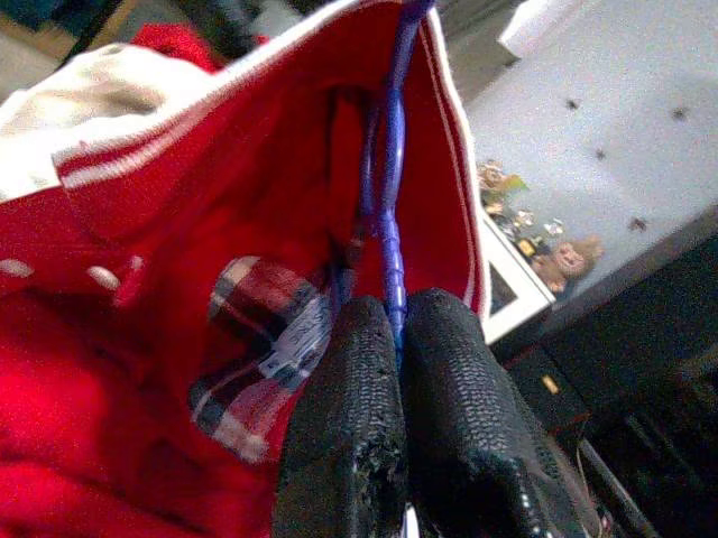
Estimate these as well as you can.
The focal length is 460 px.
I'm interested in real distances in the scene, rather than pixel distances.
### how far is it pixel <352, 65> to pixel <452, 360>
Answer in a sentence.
My estimate is 3.2 inches.

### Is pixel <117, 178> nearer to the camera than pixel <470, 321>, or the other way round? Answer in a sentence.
Pixel <470, 321> sits closer.

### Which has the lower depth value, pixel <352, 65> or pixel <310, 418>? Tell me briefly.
Pixel <310, 418>.

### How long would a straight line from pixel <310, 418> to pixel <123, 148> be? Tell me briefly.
roughly 2.8 inches

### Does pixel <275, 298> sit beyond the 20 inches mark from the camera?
No

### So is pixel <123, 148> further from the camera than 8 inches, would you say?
No

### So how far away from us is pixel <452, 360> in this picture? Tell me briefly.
Around 2.7 inches.

